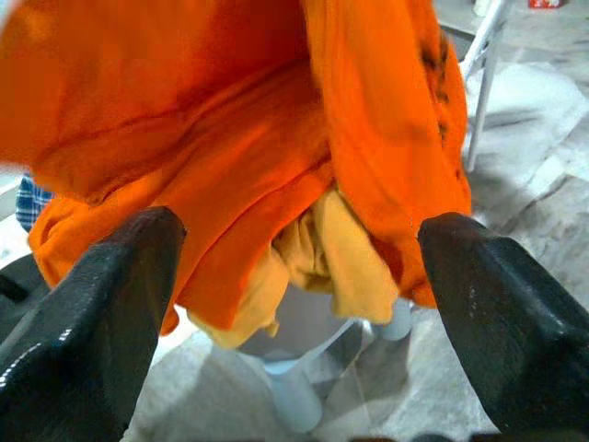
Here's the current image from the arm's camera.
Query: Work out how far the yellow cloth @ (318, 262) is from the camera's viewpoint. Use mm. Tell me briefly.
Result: Estimated at 242 millimeters.
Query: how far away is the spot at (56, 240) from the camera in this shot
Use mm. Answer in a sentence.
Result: The depth is 248 millimeters.
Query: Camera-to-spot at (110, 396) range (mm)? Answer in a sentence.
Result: It's 63 millimeters away.
